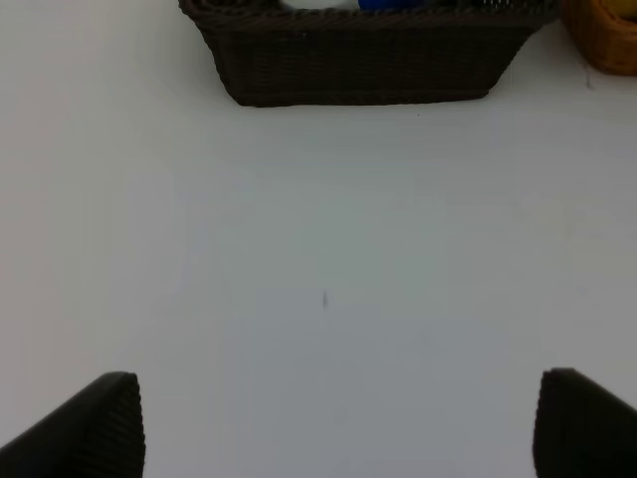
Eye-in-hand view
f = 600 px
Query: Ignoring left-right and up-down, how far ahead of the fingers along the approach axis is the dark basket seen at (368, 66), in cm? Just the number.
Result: 41.6
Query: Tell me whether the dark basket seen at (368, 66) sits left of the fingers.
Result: No.
